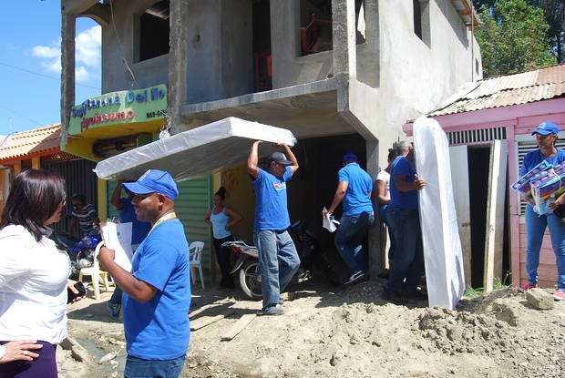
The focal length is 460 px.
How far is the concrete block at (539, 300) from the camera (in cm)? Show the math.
Edges: (525, 299), (553, 299)
True size ≈ 25.2 cm
Size in pixels = 553 - 525 = 28 px
Depth = focal length · true size / size in pixels = 460 · 25.2 / 28 = 414.0 cm
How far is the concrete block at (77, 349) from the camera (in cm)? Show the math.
Edges: (63, 339), (89, 362)
True size ≈ 35.6 cm
Size in pixels = √((89 - 63)² + (362 - 339)²) = 35 px
Depth = focal length · true size / size in pixels = 460 · 35.6 / 35 = 467.9 cm
